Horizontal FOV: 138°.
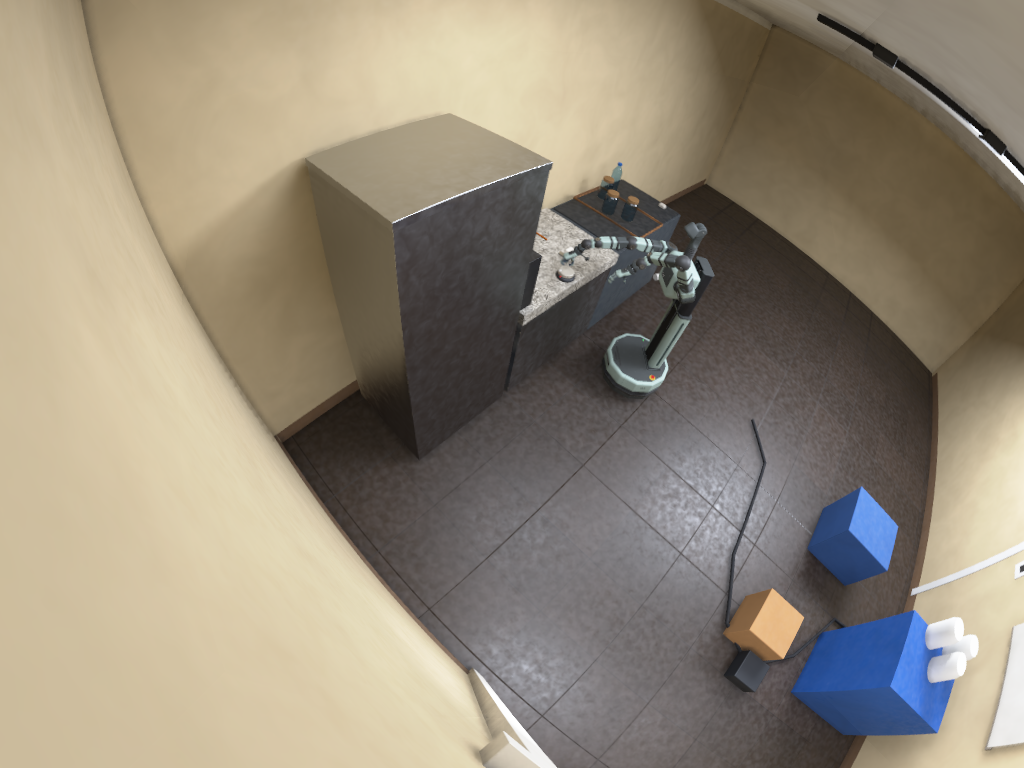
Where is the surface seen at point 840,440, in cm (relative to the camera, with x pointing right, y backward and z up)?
(334.7, -340.5, -57.6)

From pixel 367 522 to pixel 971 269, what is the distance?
782.7cm

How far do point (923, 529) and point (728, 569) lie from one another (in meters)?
2.923

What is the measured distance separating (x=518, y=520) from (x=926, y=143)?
6760 mm

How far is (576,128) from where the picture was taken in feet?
9.110

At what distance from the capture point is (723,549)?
2690mm

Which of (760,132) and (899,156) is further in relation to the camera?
(760,132)

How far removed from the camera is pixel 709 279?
243.6 cm

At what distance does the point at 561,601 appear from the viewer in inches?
94.42

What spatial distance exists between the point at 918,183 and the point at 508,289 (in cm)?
609.0

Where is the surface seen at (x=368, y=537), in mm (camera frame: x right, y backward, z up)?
(-907, -2466, -971)

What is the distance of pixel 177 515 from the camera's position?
219 mm

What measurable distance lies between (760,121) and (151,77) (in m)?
6.917

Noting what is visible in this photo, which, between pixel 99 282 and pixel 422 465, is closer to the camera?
pixel 99 282

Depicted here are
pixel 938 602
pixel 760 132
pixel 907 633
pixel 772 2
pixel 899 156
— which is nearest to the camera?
pixel 907 633

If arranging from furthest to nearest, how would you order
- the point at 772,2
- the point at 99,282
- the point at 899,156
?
the point at 899,156 > the point at 772,2 > the point at 99,282

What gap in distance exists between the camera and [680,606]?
2433mm

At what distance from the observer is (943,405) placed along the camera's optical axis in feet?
12.222

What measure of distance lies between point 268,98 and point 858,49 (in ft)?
11.751

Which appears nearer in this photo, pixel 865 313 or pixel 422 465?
pixel 422 465

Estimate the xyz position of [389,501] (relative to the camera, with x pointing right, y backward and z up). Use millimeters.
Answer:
(-798, -2622, -766)

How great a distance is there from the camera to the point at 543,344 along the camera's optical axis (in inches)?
122.32

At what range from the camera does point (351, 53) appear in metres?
1.306
